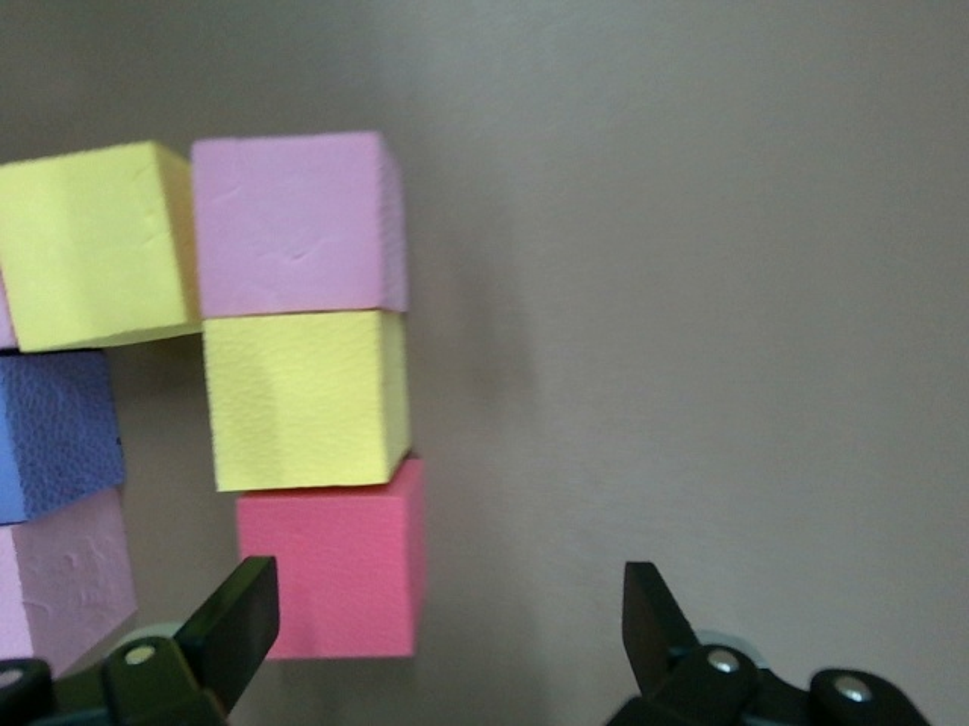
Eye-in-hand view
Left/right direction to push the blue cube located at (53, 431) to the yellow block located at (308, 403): right.
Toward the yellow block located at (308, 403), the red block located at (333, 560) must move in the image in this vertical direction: up.
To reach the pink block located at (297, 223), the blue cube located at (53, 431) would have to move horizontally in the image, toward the right.
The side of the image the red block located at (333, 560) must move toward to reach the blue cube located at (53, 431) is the left.
